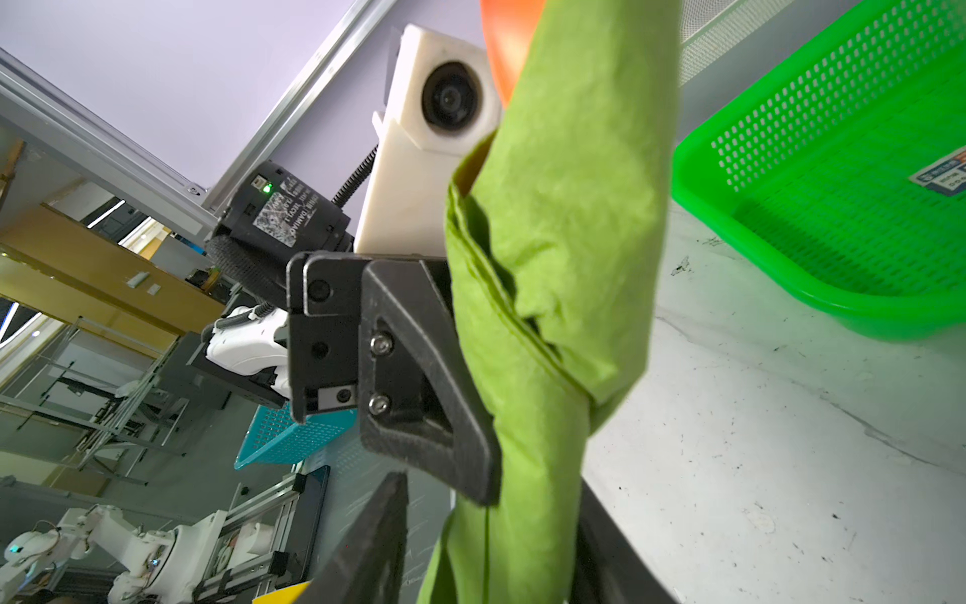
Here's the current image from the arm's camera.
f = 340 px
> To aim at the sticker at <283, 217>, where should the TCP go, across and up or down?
Left by 10.0 cm, then up by 4.0 cm
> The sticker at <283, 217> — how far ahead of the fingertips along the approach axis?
11.6 cm
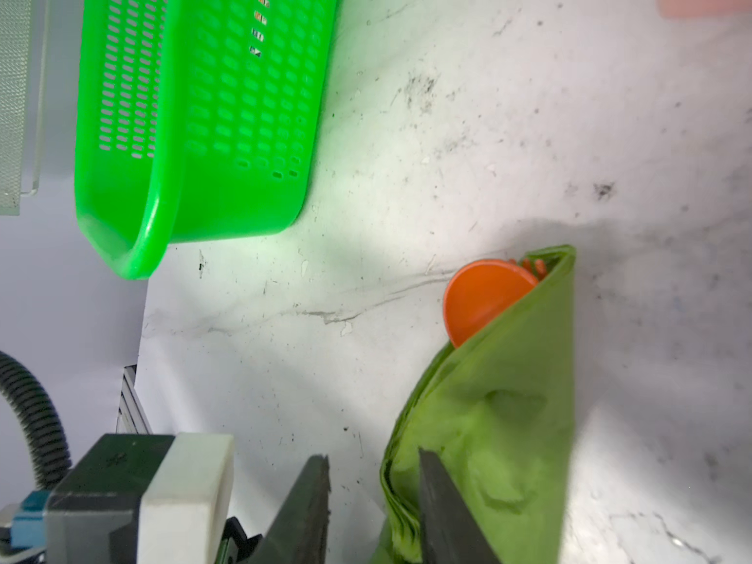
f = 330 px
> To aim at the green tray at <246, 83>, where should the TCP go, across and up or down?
Left by 6.0 cm, then up by 9.7 cm
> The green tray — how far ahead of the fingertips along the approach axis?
12.9 cm
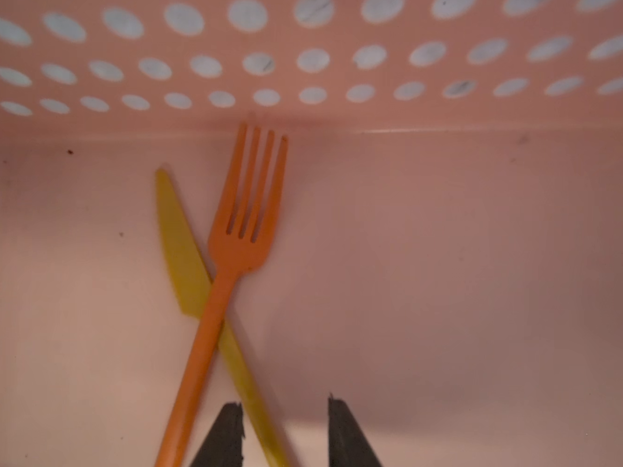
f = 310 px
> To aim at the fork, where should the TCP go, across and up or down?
Left by 1.3 cm, then up by 3.6 cm
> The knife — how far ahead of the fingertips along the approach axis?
3.6 cm
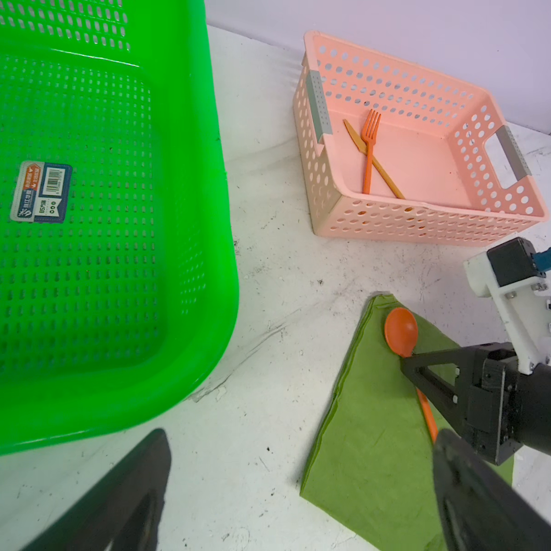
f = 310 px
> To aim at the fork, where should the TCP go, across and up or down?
Right by 10.2 cm, then up by 6.7 cm
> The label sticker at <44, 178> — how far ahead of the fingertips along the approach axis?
20.5 cm
